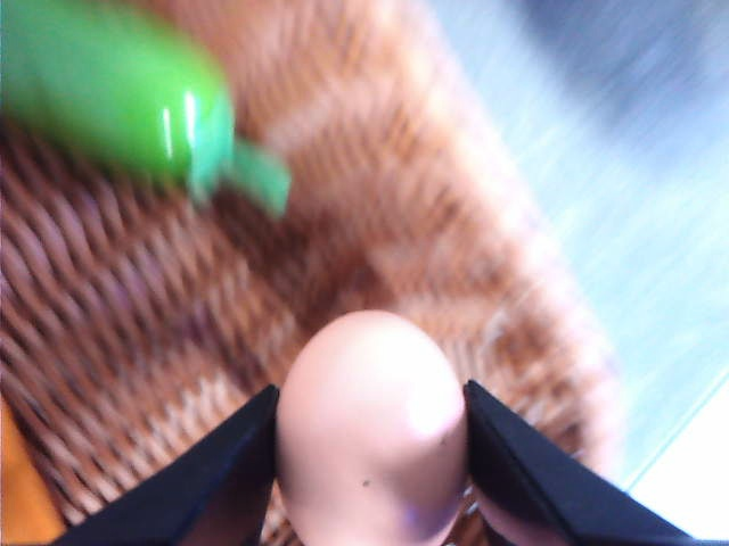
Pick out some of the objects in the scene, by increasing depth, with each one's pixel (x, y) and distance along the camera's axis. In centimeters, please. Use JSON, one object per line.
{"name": "green plastic bottle", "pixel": [113, 83], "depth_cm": 11.2}
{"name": "orange object", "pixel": [29, 514], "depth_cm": 13.6}
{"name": "brown wicker basket", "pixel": [136, 319], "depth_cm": 14.8}

